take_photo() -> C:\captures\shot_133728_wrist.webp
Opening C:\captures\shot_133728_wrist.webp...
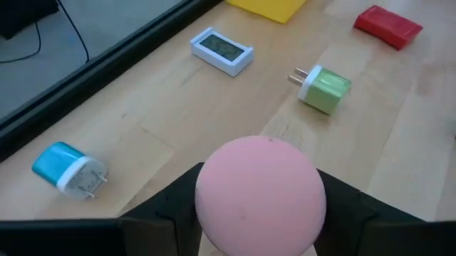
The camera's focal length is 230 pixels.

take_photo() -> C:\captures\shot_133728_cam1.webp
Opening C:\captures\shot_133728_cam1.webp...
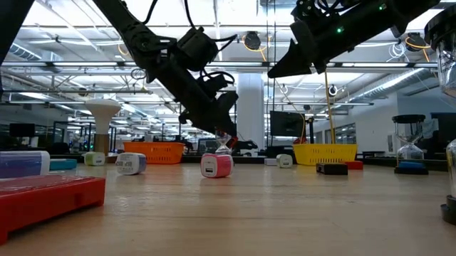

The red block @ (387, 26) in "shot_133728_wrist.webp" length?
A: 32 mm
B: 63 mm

B

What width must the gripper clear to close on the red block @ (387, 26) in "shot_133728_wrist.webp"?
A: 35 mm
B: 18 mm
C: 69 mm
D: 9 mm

A

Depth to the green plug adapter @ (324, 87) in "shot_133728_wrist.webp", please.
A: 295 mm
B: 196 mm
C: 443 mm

B

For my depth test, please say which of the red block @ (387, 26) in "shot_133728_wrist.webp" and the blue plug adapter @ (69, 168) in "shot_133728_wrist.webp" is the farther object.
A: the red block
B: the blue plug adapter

A

